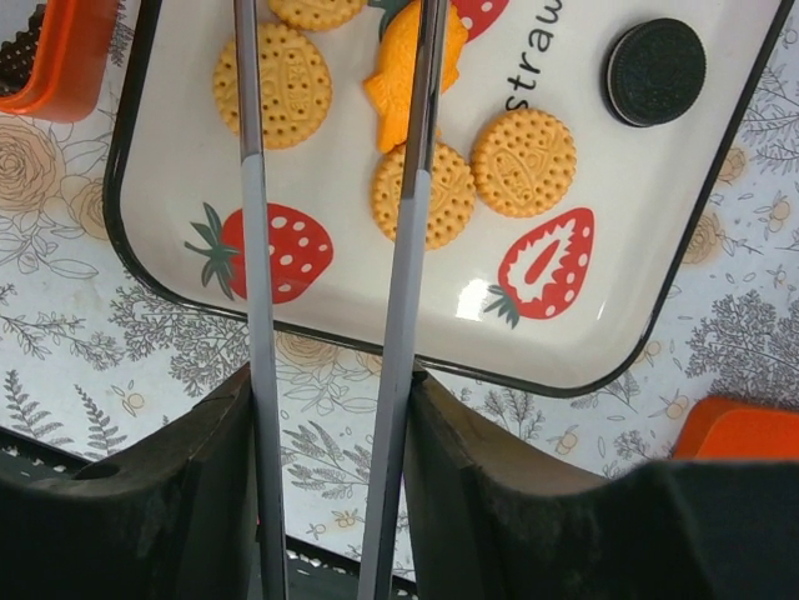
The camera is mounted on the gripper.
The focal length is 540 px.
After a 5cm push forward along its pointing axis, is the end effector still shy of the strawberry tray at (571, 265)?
yes
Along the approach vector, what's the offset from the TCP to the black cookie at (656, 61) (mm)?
156
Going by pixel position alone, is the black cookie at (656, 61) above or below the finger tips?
above
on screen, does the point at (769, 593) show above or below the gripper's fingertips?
below
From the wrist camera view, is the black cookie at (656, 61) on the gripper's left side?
no
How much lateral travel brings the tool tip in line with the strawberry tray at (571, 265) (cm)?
right: 11.9
